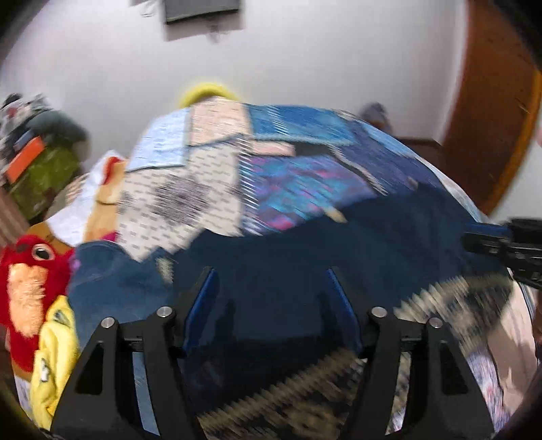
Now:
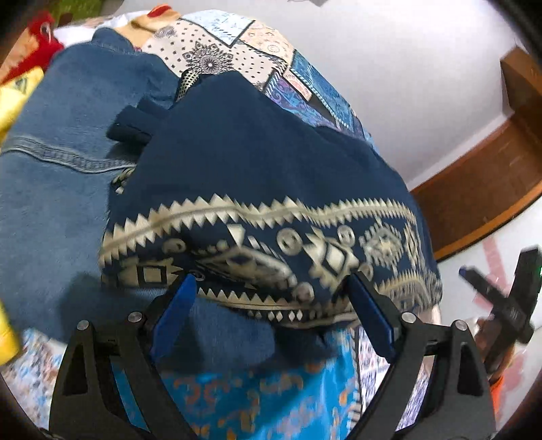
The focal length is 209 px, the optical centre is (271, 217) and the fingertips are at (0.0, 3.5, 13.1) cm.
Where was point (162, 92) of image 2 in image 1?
[154, 285]
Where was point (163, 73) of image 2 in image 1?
[144, 272]
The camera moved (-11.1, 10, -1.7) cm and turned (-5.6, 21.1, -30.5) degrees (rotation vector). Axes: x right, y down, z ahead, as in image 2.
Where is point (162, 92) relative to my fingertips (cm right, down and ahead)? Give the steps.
Same point in image 1: (154, 285)
Lens distortion: significant, but it mostly cancels in the depth
With the camera's turn undone = (154, 285) rotated by (5.6, -21.1, 30.5) degrees = (2, 167)
Shift in x = 2 - 162 = -160 px
Pixels from centre = 2 - 271 = -269 px
Depth = (focal length * move right - pixels from centre * move ahead) / shift = (209 * (-11.1) - (-269) * (-1.7)) / (-160) = (-2319.9 - 457.3) / (-160) = -2777.2 / (-160) = 17.4 cm
Right of the camera ≈ -11.9 cm
Down from the camera ≈ -13.7 cm
Offset = (right, down, depth) - fingertips = (-11.9, -13.7, 17.4) - (0.0, 3.5, 13.1) = (-11.9, -17.2, 4.3) cm
Between the fingers? no
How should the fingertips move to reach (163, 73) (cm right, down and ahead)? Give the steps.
Same point in image 1: (144, 272)
Lens distortion: significant, but it mostly cancels in the depth
With the camera's turn undone = (144, 272) rotated by (5.6, -21.1, 30.5) degrees = (-7, 143)
Shift in x = -7 - 163 = -170 px
Pixels from centre = -7 - 271 = -278 px
Depth = (focal length * move right - pixels from centre * move ahead) / shift = (209 * (-11.1) - (-278) * (-1.7)) / (-170) = (-2319.9 - 472.6) / (-170) = -2792.5 / (-170) = 16.4 cm
Right of the camera ≈ -11.9 cm
Down from the camera ≈ -15.9 cm
Offset = (right, down, depth) - fingertips = (-11.9, -15.9, 16.4) - (0.0, 3.5, 13.1) = (-11.9, -19.4, 3.3) cm
Between the fingers? no
